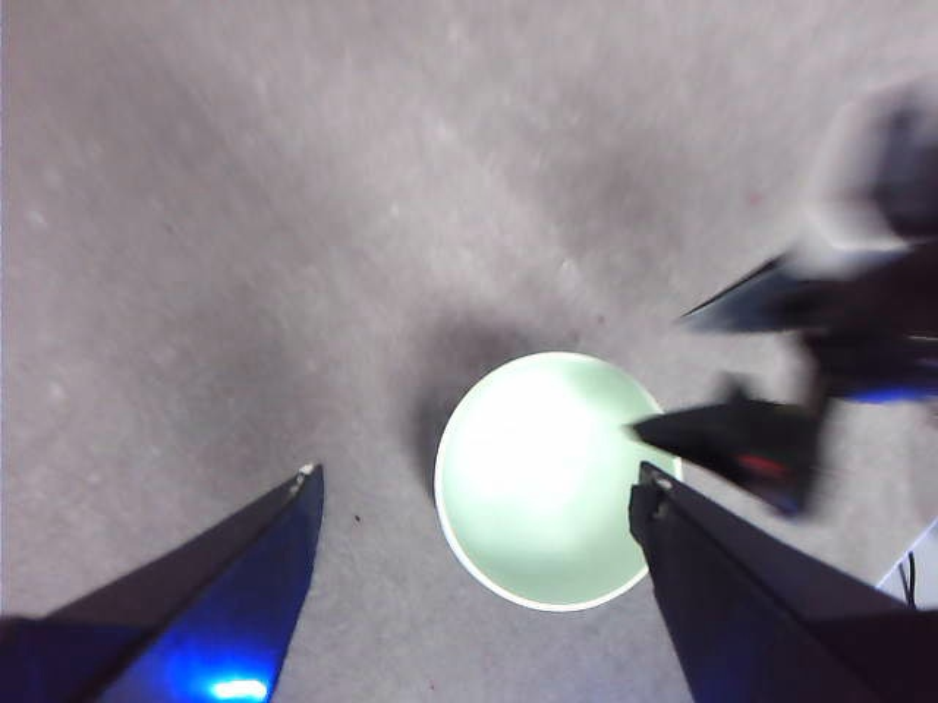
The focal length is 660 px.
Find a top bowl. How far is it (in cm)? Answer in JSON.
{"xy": [543, 485], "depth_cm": 44.0}
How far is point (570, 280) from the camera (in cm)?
49.0
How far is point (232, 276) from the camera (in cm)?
46.9
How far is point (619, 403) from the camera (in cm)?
43.0
